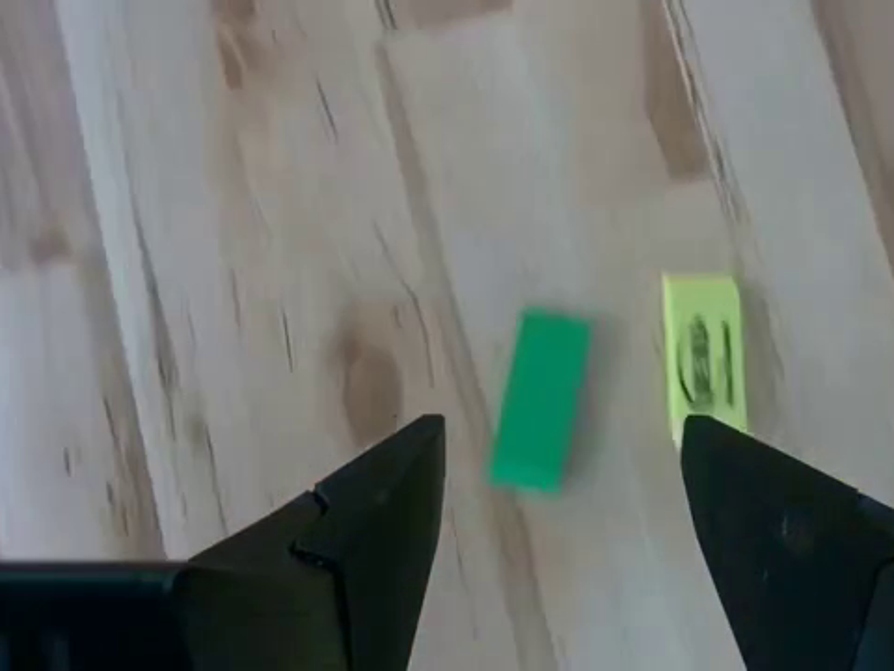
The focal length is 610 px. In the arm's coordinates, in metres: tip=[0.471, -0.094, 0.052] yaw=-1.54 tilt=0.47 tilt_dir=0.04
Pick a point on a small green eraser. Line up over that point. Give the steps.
Small green eraser: at (529, 450)
Where the gripper would land: (559, 435)
Gap right in the picture ≈ -0.008 m
Gap up in the picture ≈ -0.005 m
Picture right, in the arm's axes = (cos(yaw), sin(yaw)) = (cos(-1.54), sin(-1.54)) = (0.031, -1.000)
Picture up, in the arm's axes = (-sin(yaw), cos(yaw)) = (1.000, 0.031)
Move = gap right × picture right + gap up × picture up = -0.008 × (0.031, -1.000) + (-0.005) × (1.000, 0.031) = (-0.005, 0.008) m
Goal = tip + move = (0.471, -0.094) + (-0.005, 0.008) = (0.466, -0.086) m
Distance to move = √((-0.005)² + 0.008²) = 0.009 m
Lined up to begin with (within 0.02 m)? 0.009 < 0.02, so yes
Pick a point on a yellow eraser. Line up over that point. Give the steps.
Yellow eraser: at (704, 317)
Where the gripper would land: (559, 435)
Gap right in the picture ≈ 0.042 m
Gap up in the picture ≈ 0.032 m
Picture right, in the arm's axes = (cos(yaw), sin(yaw)) = (cos(-1.54), sin(-1.54)) = (0.031, -1.000)
Picture up, in the arm's axes = (-sin(yaw), cos(yaw)) = (1.000, 0.031)
Move = gap right × picture right + gap up × picture up = 0.042 × (0.031, -1.000) + 0.032 × (1.000, 0.031) = (0.033, -0.041) m
Goal = tip + move = (0.471, -0.094) + (0.033, -0.041) = (0.504, -0.135) m
Distance to move = √(0.033² + (-0.041)²) = 0.053 m
Lined up to begin with (within 0.02 m)? 0.053 ≥ 0.02, so no
